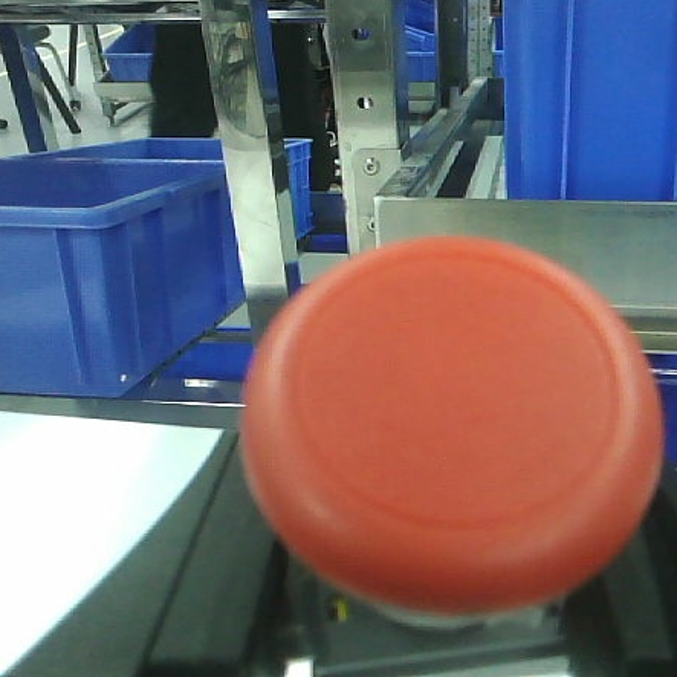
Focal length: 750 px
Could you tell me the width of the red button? Approximately 4.3 cm
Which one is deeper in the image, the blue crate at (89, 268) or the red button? The blue crate
